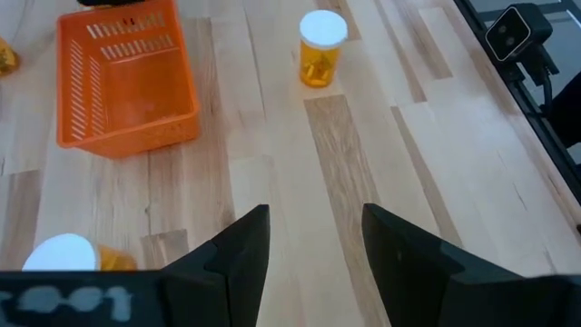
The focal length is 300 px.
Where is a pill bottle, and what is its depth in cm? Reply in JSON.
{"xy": [323, 25], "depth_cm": 27.2}
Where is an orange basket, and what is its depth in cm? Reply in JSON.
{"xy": [128, 103], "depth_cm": 31.1}
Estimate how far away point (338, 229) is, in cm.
26.3
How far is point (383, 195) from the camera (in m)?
0.276
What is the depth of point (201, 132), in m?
0.300
